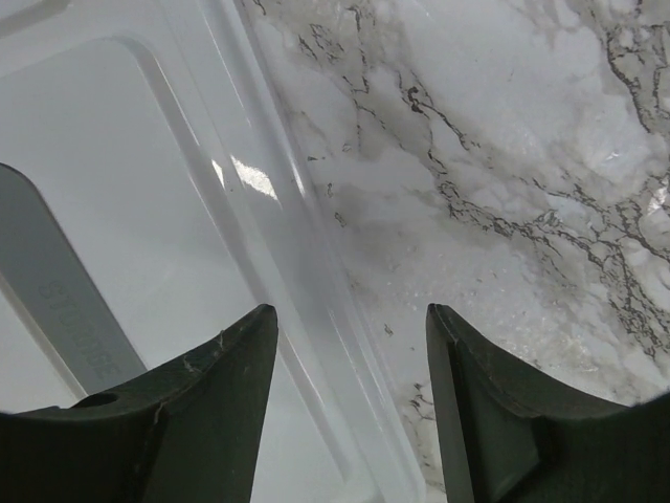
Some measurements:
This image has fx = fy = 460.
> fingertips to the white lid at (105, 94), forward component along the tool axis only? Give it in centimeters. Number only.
6.0
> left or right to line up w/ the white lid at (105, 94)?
left
